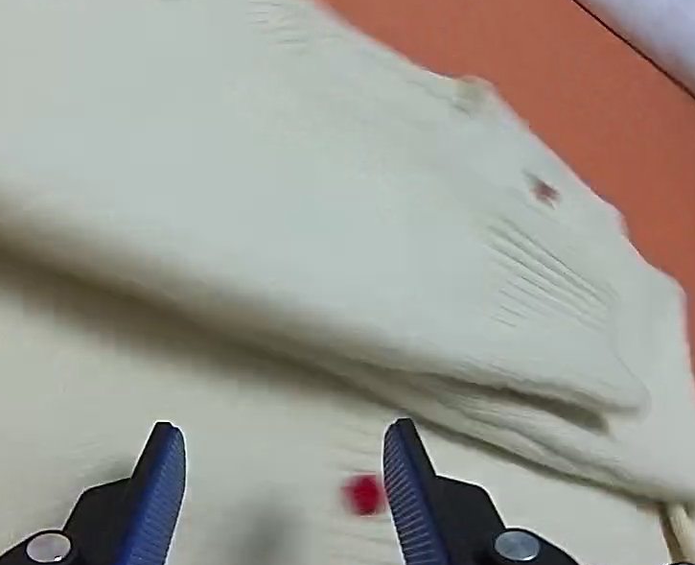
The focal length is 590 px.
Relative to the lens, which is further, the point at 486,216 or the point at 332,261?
the point at 486,216

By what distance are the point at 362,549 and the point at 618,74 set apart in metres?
0.802

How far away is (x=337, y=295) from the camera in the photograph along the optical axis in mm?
186

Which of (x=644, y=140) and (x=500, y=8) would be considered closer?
(x=500, y=8)

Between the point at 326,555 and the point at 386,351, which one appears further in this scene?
the point at 386,351

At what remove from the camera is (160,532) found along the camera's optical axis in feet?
0.304

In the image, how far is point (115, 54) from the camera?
191 mm

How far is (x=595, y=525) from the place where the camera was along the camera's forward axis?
8.45 inches

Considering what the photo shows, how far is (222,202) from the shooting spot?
7.28 inches

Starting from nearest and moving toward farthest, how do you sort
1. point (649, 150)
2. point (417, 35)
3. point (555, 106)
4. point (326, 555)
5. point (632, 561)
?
point (326, 555) < point (632, 561) < point (417, 35) < point (555, 106) < point (649, 150)

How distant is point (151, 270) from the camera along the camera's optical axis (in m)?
0.154

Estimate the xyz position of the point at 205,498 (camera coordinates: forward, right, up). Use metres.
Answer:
(0.134, -0.034, -0.053)

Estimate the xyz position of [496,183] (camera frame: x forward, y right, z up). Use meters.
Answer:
(0.298, 0.078, 0.051)

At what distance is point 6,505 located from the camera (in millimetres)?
105

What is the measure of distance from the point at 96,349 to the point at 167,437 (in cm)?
4.2

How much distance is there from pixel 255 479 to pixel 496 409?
0.321ft

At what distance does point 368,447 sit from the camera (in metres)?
0.169

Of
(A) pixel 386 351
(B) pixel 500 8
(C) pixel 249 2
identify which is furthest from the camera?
(B) pixel 500 8

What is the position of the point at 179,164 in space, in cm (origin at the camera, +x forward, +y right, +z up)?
(18.3, -5.4, 3.8)

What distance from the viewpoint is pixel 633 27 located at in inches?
36.37

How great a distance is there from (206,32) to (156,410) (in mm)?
164

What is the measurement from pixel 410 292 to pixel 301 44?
5.14 inches

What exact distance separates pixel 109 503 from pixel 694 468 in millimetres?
298
